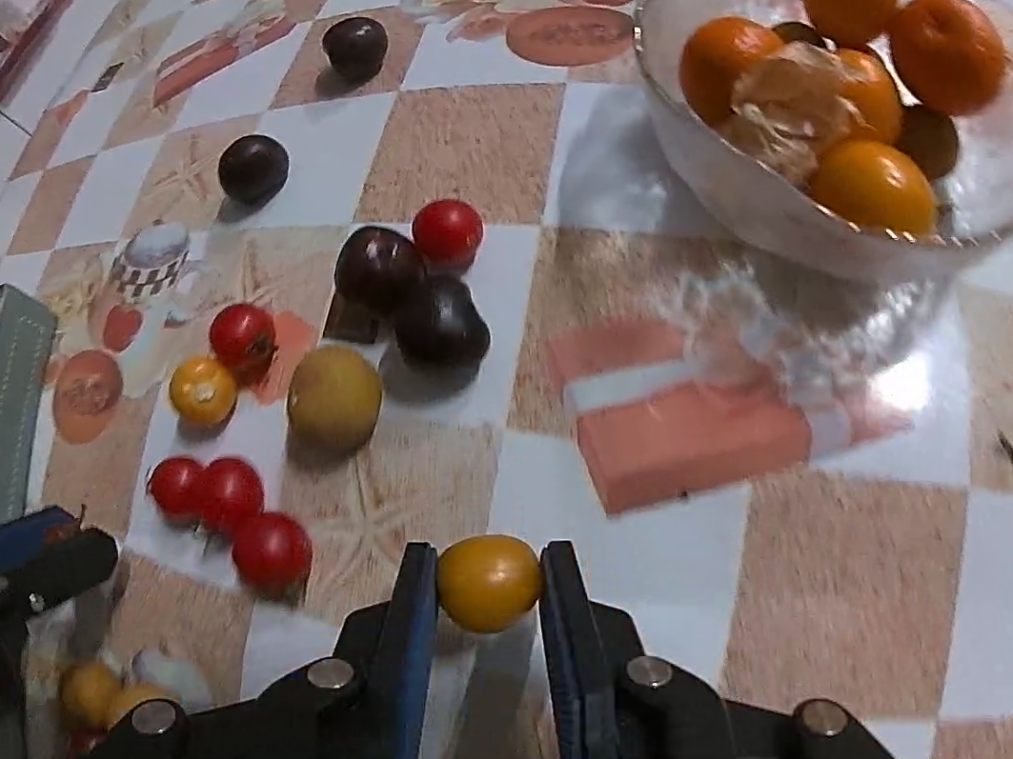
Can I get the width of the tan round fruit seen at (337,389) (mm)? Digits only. 25
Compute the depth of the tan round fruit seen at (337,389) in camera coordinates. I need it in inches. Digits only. 5.7
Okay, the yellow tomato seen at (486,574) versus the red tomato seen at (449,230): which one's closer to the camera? yellow tomato
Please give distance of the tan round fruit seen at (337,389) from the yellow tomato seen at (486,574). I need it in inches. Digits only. 2.6
